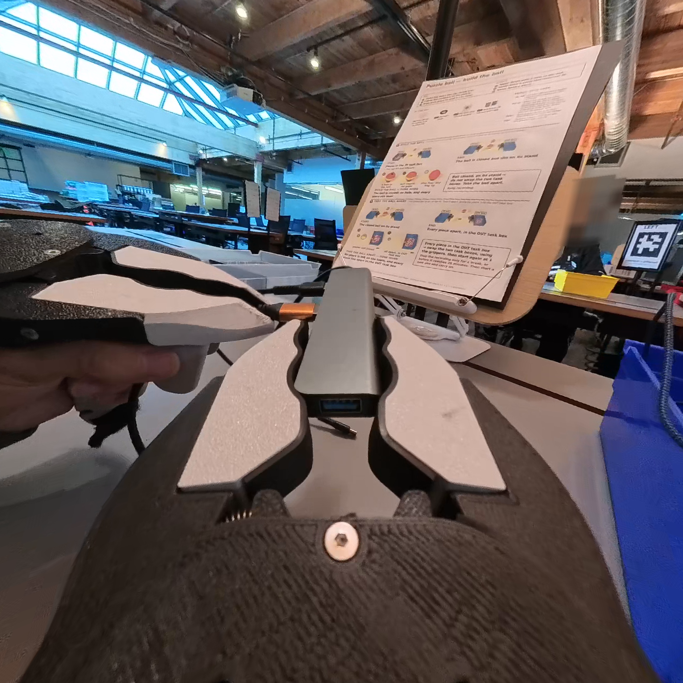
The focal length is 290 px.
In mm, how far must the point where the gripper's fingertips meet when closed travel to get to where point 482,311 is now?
312

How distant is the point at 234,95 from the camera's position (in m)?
4.464

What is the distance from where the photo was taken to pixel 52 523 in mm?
161

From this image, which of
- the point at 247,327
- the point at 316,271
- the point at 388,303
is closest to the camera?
the point at 247,327

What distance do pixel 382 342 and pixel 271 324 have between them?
61 millimetres

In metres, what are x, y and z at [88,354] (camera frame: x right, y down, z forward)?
(-0.112, 0.006, 0.126)

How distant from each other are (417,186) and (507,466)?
1.728ft

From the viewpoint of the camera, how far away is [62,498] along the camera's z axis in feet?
0.574

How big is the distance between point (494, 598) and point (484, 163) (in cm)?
54.2

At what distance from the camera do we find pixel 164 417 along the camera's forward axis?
0.254 metres

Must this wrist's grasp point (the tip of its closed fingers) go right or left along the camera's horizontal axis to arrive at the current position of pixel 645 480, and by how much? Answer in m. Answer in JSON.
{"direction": "right", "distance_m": 0.184}

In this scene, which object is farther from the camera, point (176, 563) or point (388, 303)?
point (388, 303)

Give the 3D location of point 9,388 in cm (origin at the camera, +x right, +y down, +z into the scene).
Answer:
(-14.8, 2.1, 12.7)

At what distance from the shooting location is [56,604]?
129 mm

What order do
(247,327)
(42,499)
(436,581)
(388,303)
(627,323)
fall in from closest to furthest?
(436,581) < (247,327) < (42,499) < (388,303) < (627,323)

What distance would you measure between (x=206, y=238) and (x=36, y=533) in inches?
172.50

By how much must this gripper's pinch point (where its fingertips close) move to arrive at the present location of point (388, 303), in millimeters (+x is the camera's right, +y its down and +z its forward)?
(95, -67, 427)

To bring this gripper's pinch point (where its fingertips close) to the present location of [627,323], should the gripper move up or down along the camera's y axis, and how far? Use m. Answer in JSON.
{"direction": "up", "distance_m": 0.069}

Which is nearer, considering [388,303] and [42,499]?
[42,499]

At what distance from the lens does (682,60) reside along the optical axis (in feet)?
10.456

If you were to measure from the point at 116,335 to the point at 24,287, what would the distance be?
0.131 ft

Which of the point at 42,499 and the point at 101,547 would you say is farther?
the point at 42,499

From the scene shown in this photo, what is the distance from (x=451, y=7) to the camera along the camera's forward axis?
713 millimetres

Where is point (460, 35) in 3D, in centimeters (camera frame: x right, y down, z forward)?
(148.6, -382.9, 358.8)

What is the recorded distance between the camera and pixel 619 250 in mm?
2323

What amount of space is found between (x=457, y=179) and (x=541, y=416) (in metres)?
0.370

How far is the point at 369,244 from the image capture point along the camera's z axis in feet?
1.652
